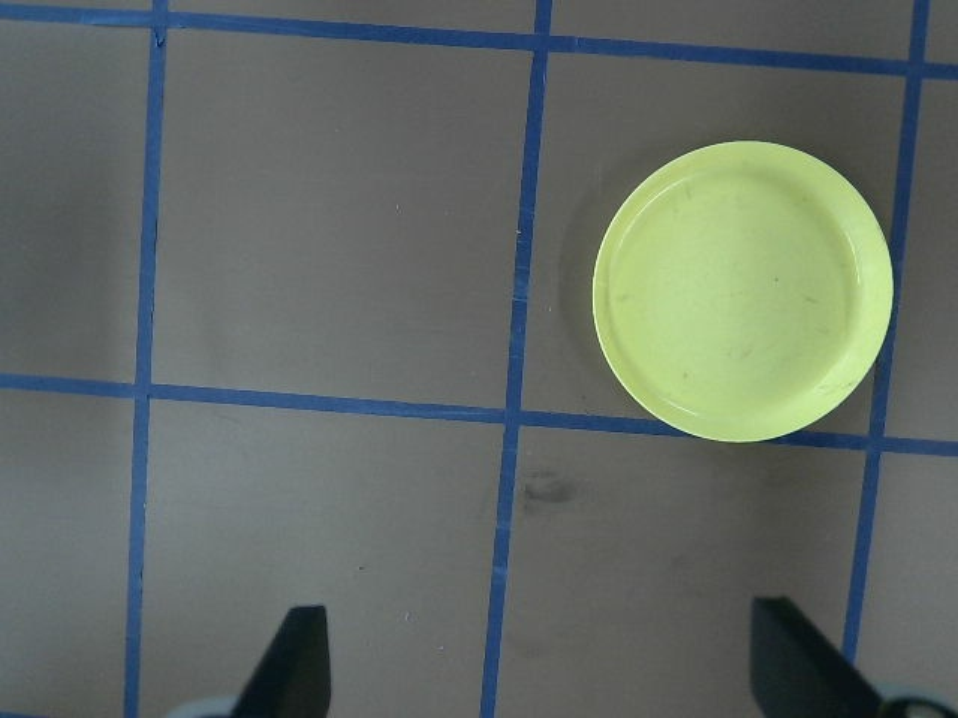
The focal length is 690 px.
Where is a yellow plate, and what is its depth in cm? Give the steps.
Position in the image: (743, 277)
Endpoints: (593, 291), (891, 291)
Size in the image = 891 - 593 = 298 px
Actual size: about 18.5 cm
Depth = focal length * actual size / size in the image = 690 * 18.5 / 298 = 42.8 cm
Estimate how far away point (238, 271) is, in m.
0.45
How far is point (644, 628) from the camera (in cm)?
46.4
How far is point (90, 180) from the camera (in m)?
0.45
